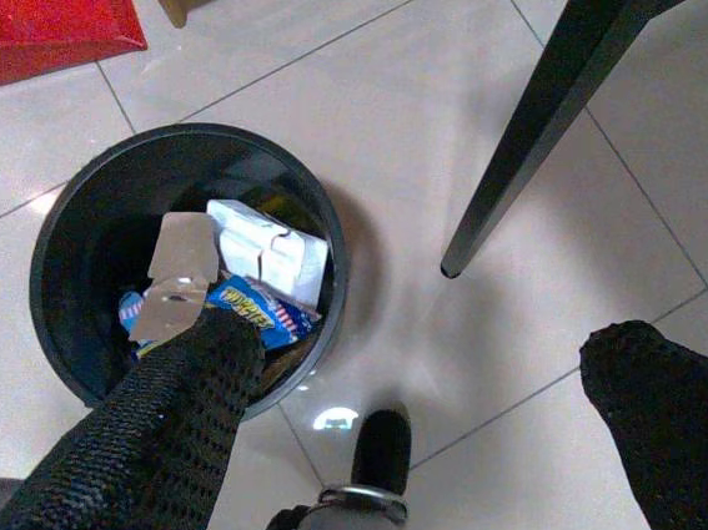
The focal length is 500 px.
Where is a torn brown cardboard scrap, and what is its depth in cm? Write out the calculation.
Location: (184, 267)
Edge pixels: (149, 271), (207, 287)
Apparent size = sqrt((207 - 149)**2 + (287 - 271)**2) = 60 px
Actual size ~ 6.1 cm
Depth = focal length * actual size / apparent size = 500 * 6.1 / 60 = 50.8 cm
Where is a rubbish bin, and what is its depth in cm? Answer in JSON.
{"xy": [98, 236], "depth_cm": 47.0}
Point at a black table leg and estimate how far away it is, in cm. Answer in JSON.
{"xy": [594, 31], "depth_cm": 17.6}
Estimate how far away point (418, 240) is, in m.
0.664
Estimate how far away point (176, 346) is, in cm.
8.2
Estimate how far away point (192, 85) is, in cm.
69.5
